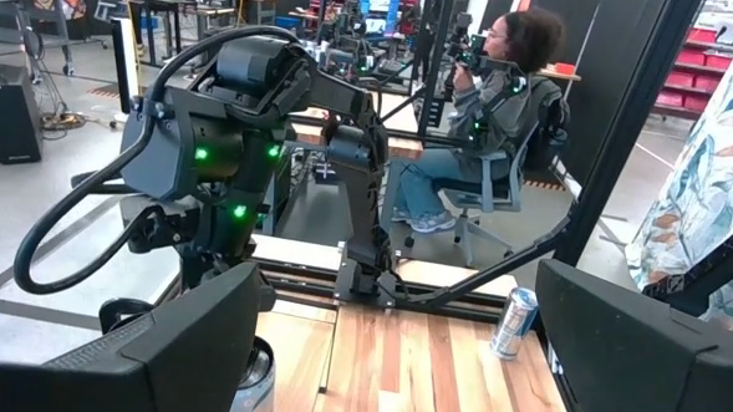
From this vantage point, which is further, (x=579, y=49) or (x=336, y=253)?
(x=579, y=49)

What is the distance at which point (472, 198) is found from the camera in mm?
2369

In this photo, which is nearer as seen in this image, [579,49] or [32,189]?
[32,189]

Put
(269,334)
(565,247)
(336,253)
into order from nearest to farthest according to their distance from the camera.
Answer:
1. (269,334)
2. (565,247)
3. (336,253)

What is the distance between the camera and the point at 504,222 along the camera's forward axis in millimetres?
3057

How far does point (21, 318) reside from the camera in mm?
1711

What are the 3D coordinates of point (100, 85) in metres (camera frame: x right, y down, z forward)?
(-3.124, -1.413, 4.654)

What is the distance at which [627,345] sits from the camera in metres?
0.07

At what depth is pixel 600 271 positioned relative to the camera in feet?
9.11

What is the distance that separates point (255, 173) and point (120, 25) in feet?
13.19

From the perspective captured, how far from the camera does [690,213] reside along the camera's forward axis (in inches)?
93.66

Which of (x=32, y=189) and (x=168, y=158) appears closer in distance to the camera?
(x=168, y=158)

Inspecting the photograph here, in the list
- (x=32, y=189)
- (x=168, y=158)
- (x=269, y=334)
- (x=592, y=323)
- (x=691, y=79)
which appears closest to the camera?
(x=592, y=323)

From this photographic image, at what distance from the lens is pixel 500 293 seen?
92.4cm

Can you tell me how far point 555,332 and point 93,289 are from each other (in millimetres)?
2329

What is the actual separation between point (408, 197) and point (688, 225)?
162.1cm

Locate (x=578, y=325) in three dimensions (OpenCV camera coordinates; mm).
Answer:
(46, 26, 87)

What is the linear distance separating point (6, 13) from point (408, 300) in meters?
4.64

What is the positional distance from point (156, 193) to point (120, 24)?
13.283 feet

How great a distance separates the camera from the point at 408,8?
3.34m

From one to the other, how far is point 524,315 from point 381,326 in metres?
0.27

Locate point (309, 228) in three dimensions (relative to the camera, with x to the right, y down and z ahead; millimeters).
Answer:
(-361, 142, 2531)

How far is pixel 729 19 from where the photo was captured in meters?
4.38
